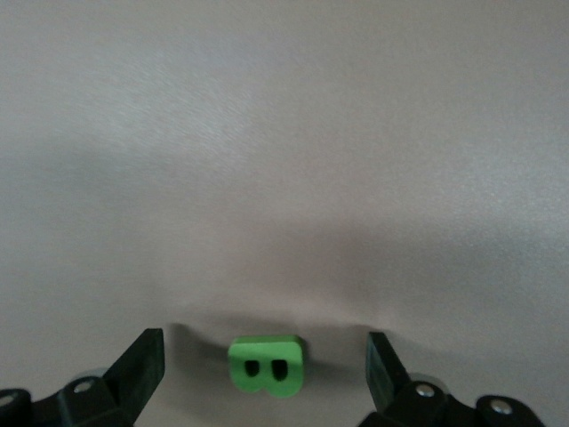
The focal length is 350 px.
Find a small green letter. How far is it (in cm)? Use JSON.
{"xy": [268, 362], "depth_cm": 14.6}
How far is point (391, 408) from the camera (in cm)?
9.2
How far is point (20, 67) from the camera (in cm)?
15.2
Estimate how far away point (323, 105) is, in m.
0.14
